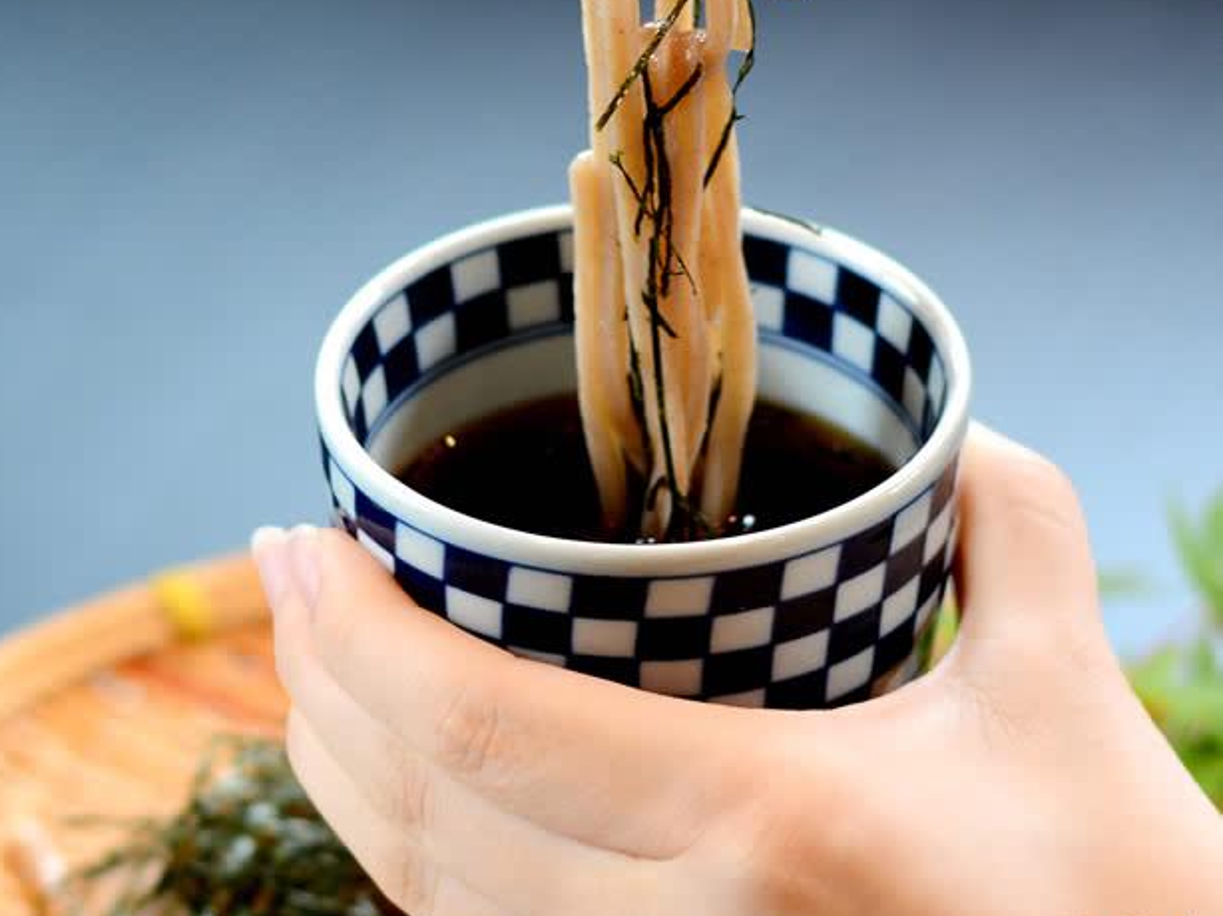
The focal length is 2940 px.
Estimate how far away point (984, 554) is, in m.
0.407
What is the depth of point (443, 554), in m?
0.375
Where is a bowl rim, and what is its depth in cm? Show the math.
Position in the image: (612, 550)
Opposite edges: (319, 419), (965, 419)
Size in the image = 965 − 319 = 646 px
True size ≈ 8.3 cm
Distance from the camera = focal length × true size / size in the image = 2940 × 8.3 / 646 = 37.8 cm
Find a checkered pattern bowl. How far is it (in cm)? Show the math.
Position in the image: (692, 590)
Opposite edges: (315, 387), (955, 530)
Size in the image = √((955 − 315)² + (530 − 387)²) = 656 px
True size ≈ 8.7 cm
Distance from the camera = focal length × true size / size in the image = 2940 × 8.7 / 656 = 39.0 cm
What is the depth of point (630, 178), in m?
0.378
